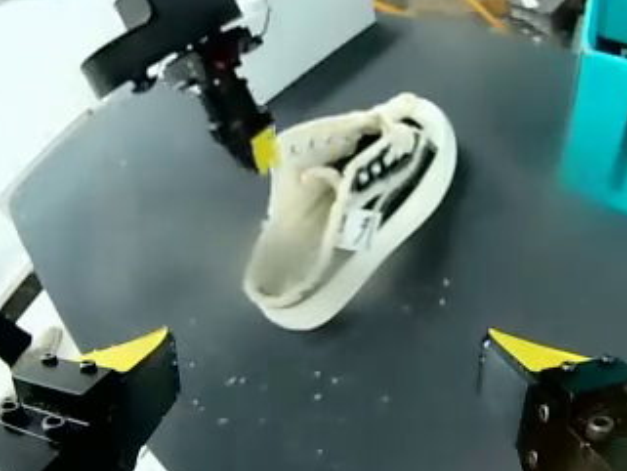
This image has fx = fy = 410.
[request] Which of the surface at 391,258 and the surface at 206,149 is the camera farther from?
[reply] the surface at 206,149
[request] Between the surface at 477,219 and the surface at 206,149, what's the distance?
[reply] 35.5 cm
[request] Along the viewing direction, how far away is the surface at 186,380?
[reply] 34.0 cm
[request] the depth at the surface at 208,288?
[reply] 39.3 cm
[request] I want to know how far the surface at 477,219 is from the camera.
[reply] 35.5 cm
